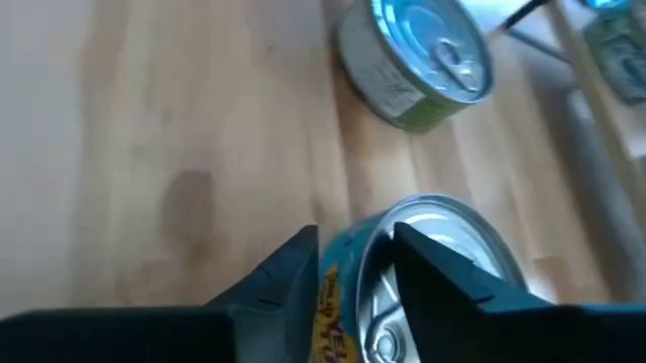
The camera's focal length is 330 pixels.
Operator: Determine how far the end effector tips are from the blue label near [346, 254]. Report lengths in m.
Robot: 0.008
